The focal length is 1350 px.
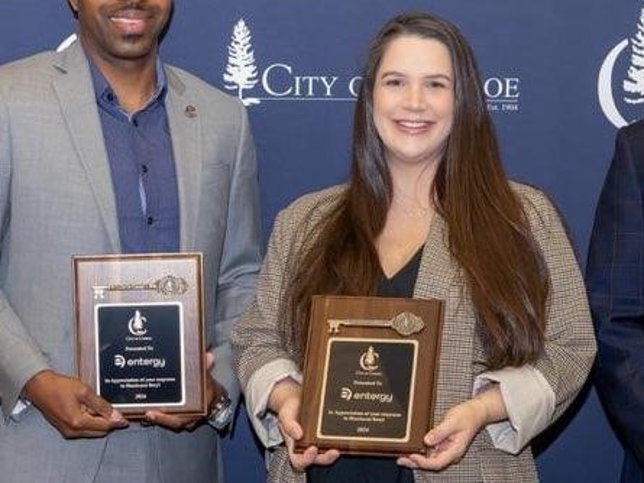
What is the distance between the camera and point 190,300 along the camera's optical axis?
2967 mm

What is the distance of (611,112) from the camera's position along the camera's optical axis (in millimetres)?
3892

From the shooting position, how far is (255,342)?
9.95 feet

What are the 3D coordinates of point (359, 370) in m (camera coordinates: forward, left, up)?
(2.73, -0.08, -0.26)

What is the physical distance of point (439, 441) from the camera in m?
2.73

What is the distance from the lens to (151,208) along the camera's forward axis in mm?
3162

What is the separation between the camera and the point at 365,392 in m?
2.73

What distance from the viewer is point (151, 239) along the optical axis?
315 cm

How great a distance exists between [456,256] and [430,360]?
0.26m

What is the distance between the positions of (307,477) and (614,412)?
737 mm

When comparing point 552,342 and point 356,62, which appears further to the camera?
point 356,62

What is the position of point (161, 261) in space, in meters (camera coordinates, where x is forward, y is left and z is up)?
(2.96, 0.35, -0.04)

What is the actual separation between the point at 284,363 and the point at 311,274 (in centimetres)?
20

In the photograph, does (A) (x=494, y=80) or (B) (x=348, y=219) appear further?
(A) (x=494, y=80)

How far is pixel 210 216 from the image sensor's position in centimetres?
322

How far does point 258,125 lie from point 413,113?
3.24ft

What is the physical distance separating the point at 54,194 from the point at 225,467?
111cm

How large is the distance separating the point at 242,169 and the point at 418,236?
0.57 meters

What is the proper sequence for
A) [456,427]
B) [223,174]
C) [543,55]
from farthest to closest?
[543,55], [223,174], [456,427]

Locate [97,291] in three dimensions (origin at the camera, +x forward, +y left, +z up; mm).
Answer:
(2934, 490, -109)

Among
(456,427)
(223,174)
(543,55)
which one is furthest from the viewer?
(543,55)

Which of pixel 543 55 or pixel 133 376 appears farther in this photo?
pixel 543 55

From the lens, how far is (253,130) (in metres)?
3.86
